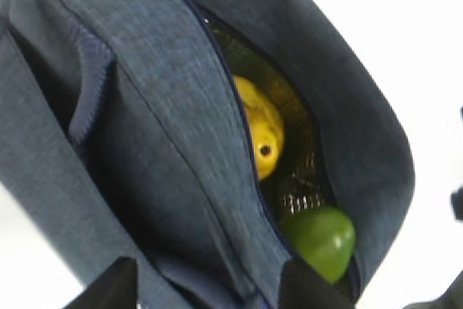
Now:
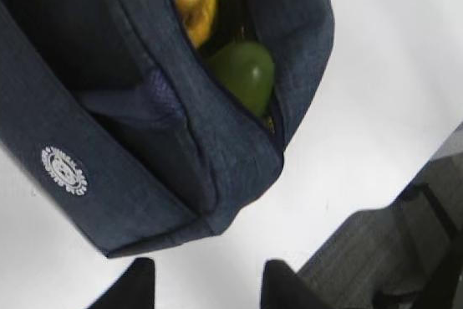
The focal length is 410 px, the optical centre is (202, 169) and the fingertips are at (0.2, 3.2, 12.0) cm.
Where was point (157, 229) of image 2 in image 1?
out of view
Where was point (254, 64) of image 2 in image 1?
[335, 234]
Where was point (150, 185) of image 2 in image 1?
out of view
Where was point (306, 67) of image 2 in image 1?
[385, 227]
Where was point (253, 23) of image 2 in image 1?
[328, 179]
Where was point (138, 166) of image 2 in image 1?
out of view
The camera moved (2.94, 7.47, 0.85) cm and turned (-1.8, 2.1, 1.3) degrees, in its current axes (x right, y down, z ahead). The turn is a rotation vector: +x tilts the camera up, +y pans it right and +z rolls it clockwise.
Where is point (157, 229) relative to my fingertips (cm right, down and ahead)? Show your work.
In image 1: out of view, so can't triangulate
Estimated depth ~ 22.5 cm
Right of the camera = (x - centre x) * depth / focal length = (157 - 202) * 22.5 / 410 = -2.5 cm
Down from the camera = (y - centre y) * depth / focal length = (229 - 169) * 22.5 / 410 = 3.3 cm
From the fingertips = (right, down, depth) - fingertips = (-2.5, 3.3, 22.5) - (0.2, 3.2, 12.0) = (-2.7, 0.1, 10.5) cm
Is that point where the fingertips would close? no
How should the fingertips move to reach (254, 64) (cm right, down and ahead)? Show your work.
In image 1: (335, 234)
Lens distortion: small
Corrected for the turn = (335, 234) rotated by (1.8, -2.1, -1.3) degrees = (319, 217)
Disparity in y = 217 - 64 = 153 px
Pixels from centre = 217 - 169 = 48 px
Depth = (focal length * move down - pixels from centre * move ahead) / disparity = (410 * 7.47 - 48 * 0.85) / 153 = (3062.7 - 40.8) / 153 = 3021.9 / 153 = 19.8 cm
Right of the camera = (x - centre x) * depth / focal length = (254 - 202) * 19.8 / 410 = 2.5 cm
Down from the camera = (y - centre y) * depth / focal length = (64 - 169) * 19.8 / 410 = -5.1 cm
From the fingertips = (right, down, depth) - fingertips = (2.5, -5.1, 19.8) - (0.2, 3.2, 12.0) = (2.3, -8.3, 7.8) cm
Is that point where the fingertips would close? no
